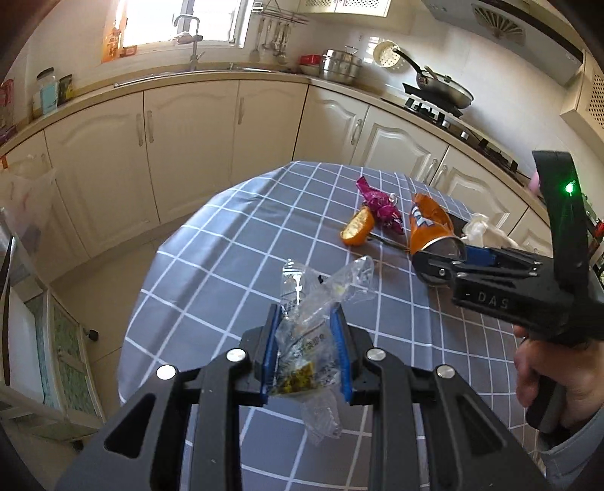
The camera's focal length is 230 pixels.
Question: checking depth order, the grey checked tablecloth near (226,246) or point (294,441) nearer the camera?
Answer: point (294,441)

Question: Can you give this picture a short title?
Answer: Gripper tidying up kitchen table litter

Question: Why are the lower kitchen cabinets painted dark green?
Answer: They aren't dark green; the lower cabinets are a cream or off-white colour.

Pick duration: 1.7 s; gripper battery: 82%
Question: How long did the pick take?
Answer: 1.7 s

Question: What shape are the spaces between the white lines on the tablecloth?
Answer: They are squares, forming a grid.

